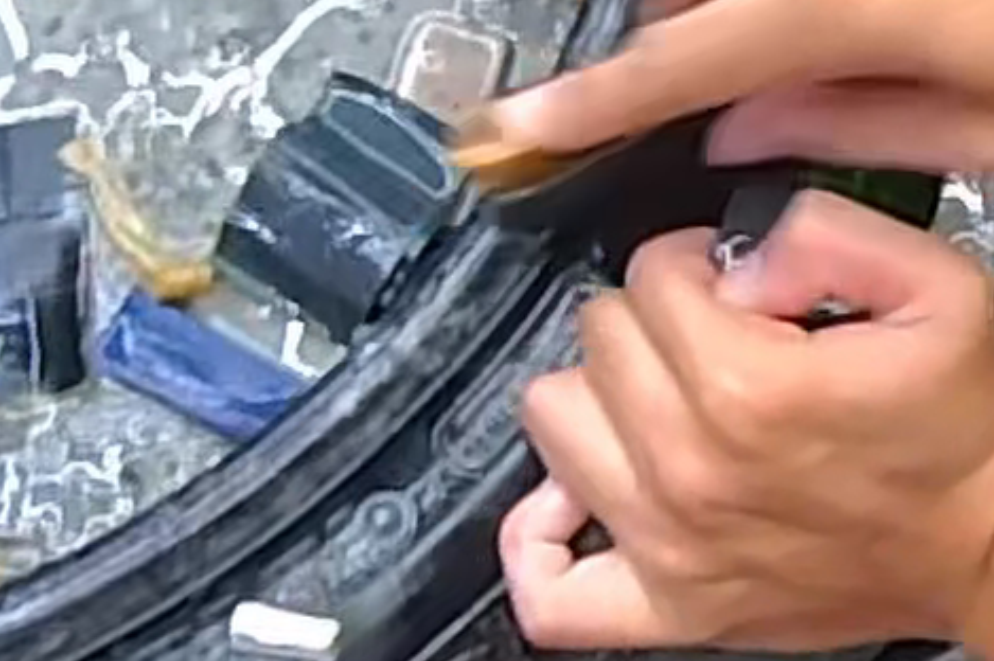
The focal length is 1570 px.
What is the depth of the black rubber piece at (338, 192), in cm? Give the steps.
Edge pixels: (415, 105), (278, 296)
True size ~ 9.4 cm
Size in the image = sqrt((415 - 278)**2 + (296 - 105)**2) = 235 px
Distance from the camera = focal length * true size / size in the image = 1570 * 9.4 / 235 = 62.8 cm
